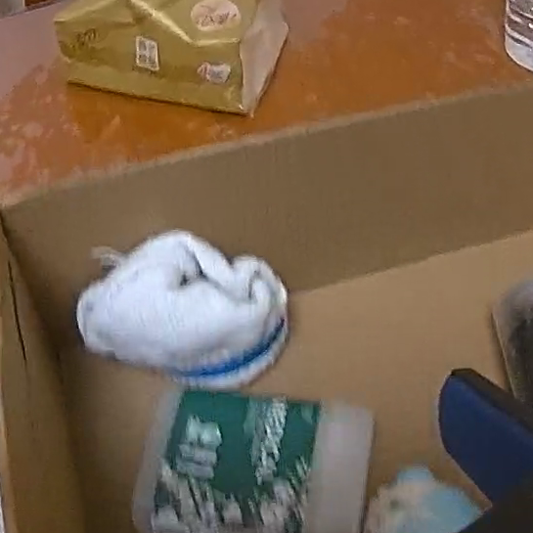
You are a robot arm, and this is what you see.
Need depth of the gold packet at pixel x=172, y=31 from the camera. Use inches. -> 16.8 in
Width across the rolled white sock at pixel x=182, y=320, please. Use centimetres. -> 5.7 cm
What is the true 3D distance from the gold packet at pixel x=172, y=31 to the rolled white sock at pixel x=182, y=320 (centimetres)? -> 21.2 cm
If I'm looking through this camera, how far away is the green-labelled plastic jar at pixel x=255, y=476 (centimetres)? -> 24.8 cm
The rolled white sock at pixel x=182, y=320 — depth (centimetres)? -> 27.6 cm
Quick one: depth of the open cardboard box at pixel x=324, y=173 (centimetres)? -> 29.3 cm
